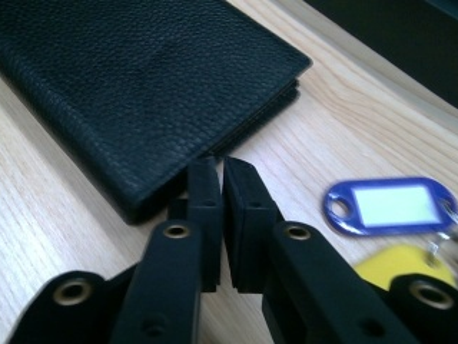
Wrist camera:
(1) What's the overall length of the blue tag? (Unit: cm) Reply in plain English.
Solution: A ruler laid along the blue tag would read about 4.6 centimeters.
